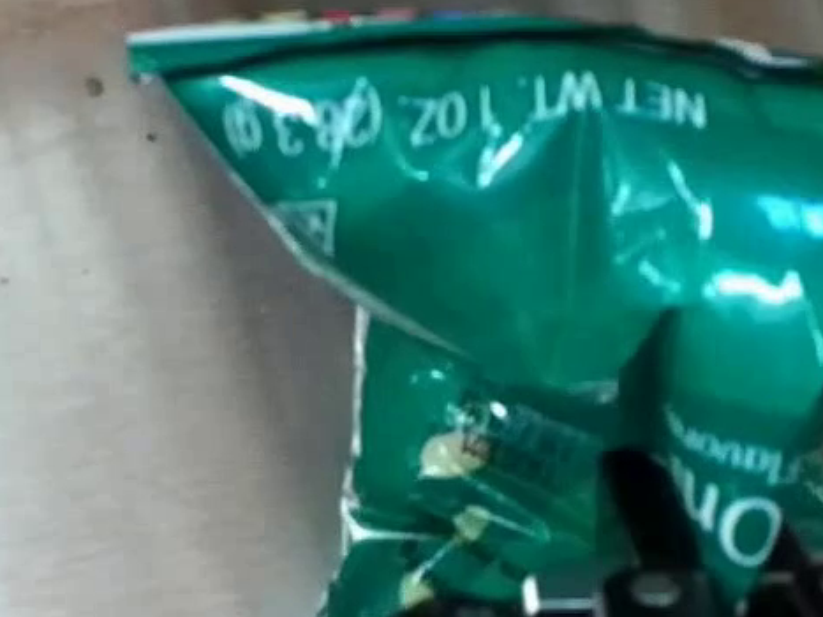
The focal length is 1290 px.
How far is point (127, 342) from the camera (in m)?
0.200
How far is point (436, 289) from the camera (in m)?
0.139
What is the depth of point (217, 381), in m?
0.202
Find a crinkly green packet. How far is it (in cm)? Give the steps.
Position in the image: (524, 233)
Opposite edges: (662, 36), (754, 571)
Size in the image = sqrt((754 - 662)**2 + (571 - 36)**2) = 543 px
Physical size ~ 5.8 cm
Depth = focal length * physical size / size in the image = 1290 * 5.8 / 543 = 13.8 cm
